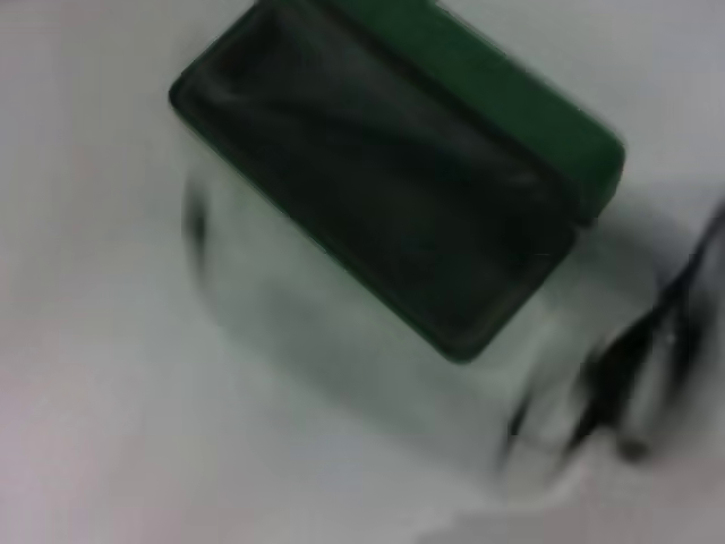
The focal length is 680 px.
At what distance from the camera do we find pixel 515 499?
0.247 m

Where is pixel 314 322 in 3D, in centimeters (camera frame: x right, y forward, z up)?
(-2.2, 27.1, -1.9)

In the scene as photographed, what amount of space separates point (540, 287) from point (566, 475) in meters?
0.070

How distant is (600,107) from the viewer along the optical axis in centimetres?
28.7

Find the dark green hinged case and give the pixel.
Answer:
(398, 193)

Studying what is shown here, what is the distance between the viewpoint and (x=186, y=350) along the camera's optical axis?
0.892ft

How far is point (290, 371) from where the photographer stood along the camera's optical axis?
0.266 meters

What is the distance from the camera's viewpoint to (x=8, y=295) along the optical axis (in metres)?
0.286

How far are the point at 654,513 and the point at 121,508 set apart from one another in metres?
0.192

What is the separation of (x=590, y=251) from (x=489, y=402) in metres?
0.072

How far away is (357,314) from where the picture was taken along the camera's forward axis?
0.271m

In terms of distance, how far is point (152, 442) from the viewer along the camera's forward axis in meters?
0.263

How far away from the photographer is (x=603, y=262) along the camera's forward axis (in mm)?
269

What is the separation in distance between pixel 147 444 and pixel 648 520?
184mm

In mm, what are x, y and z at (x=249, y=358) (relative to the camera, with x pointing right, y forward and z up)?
(-47, 269, -33)
